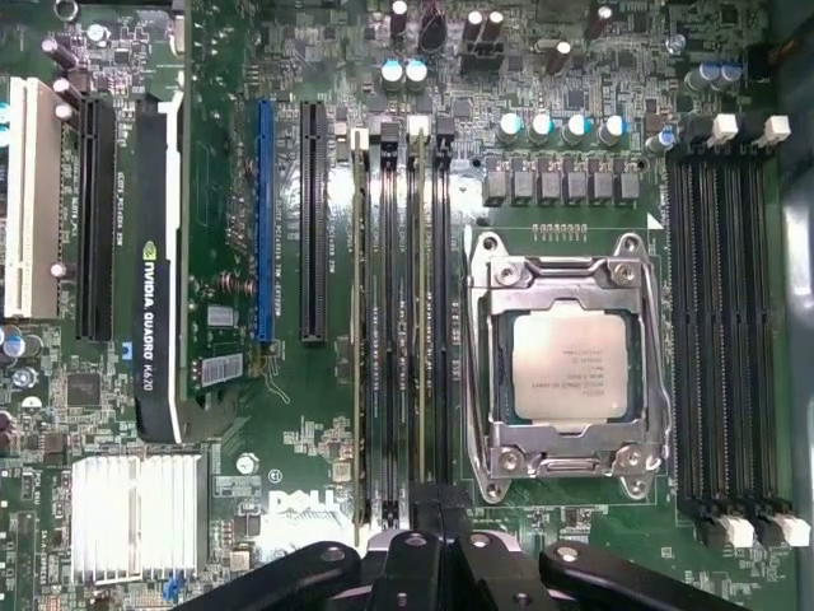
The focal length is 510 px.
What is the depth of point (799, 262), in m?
0.20
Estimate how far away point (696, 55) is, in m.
0.20
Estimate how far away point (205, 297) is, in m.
0.13
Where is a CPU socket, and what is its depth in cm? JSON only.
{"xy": [566, 400], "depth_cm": 18.7}
